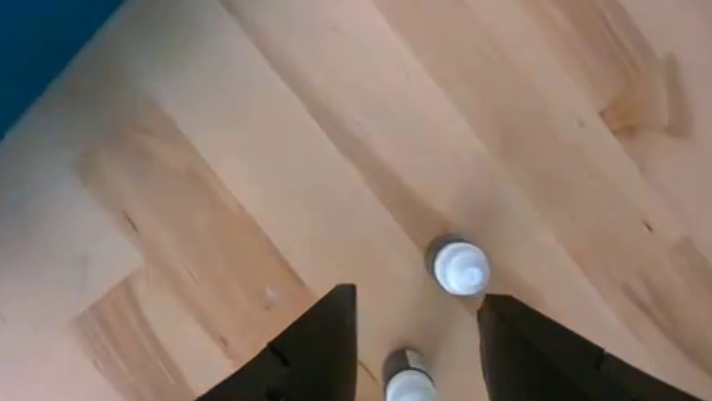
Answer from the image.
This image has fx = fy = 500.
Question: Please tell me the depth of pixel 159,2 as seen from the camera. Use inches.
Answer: 7.8 in

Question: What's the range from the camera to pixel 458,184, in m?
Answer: 0.198 m

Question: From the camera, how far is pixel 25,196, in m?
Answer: 0.200 m

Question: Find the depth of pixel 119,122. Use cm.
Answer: 20.0 cm

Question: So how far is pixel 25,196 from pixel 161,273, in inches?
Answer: 2.4 in

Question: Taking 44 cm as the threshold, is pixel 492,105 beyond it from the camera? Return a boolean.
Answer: false

